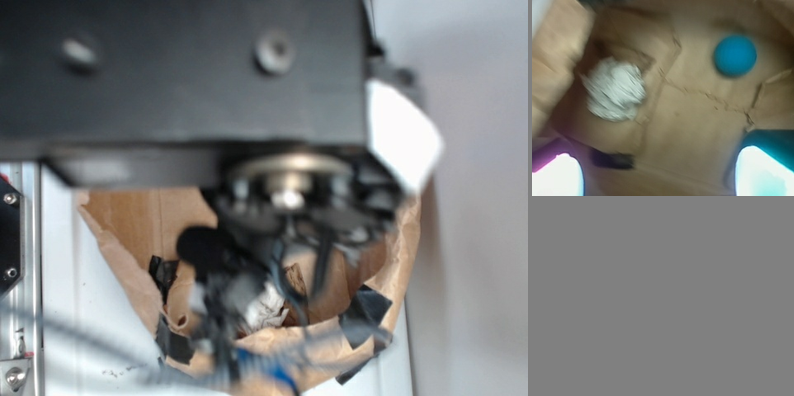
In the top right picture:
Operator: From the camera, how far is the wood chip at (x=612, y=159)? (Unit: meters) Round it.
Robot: Approximately 0.24 meters
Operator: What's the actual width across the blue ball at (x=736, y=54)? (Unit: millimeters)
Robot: Approximately 42 millimeters
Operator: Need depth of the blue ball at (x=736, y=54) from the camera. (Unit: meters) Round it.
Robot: Approximately 0.21 meters
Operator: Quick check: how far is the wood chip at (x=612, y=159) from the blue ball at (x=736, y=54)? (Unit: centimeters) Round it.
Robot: Approximately 17 centimeters
